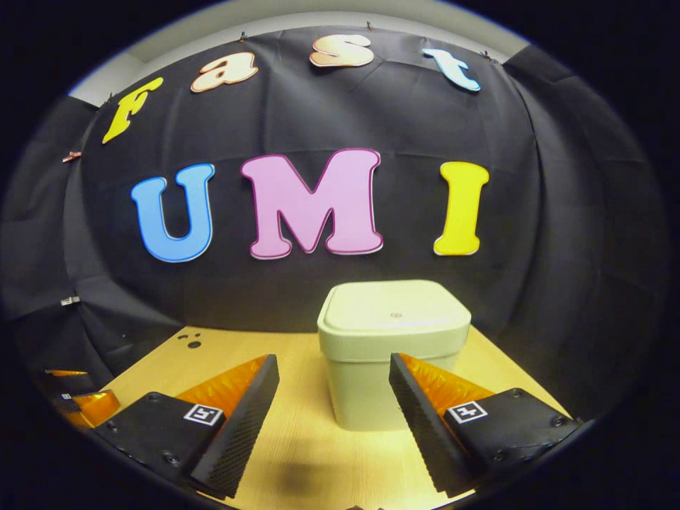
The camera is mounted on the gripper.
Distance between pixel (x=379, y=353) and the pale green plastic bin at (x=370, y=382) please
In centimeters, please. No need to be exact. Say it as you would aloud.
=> Six centimetres
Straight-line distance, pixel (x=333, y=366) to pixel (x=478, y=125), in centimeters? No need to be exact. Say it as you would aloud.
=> Seventy-five centimetres
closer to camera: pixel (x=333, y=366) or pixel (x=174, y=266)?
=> Pixel (x=333, y=366)
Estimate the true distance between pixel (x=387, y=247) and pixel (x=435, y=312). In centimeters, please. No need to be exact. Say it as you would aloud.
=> Thirty-five centimetres
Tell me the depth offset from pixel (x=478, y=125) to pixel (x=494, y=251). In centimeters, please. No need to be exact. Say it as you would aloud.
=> Fourteen centimetres
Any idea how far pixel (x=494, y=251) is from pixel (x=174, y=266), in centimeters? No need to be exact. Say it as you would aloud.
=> One hundred three centimetres
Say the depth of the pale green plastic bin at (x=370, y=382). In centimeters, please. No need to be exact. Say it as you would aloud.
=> Twenty-five centimetres
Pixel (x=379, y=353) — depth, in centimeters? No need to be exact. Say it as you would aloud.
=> Twenty-four centimetres
